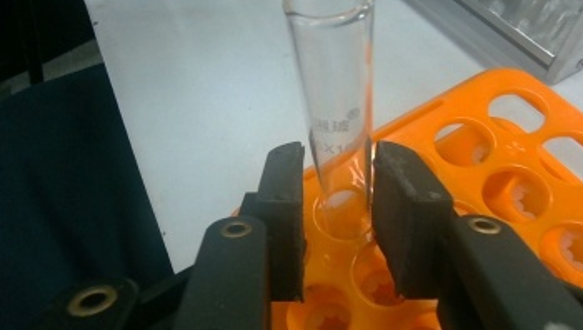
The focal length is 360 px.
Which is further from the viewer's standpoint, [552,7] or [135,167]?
[135,167]

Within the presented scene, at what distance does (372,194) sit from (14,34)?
4.677 feet

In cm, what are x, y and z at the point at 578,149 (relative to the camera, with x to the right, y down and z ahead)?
(13.0, -0.7, 15.5)

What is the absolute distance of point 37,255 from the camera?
249mm

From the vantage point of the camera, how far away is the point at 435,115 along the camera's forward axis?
12.1 centimetres

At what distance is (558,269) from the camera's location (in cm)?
9.1

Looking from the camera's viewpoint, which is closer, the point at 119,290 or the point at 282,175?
the point at 119,290

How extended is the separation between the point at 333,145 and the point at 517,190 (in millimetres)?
65

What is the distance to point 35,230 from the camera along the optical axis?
25.6cm

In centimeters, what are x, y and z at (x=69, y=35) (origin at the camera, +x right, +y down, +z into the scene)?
(-72.9, -42.4, 124.4)

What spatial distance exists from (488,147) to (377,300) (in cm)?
6.0

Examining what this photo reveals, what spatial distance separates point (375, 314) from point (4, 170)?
0.959 feet

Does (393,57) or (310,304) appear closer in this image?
(310,304)

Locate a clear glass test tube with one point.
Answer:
[335, 77]

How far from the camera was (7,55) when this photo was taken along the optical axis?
1.203 m

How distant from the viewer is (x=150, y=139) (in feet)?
0.691

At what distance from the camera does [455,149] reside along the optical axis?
0.387ft

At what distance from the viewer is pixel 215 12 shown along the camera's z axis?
26.0 centimetres
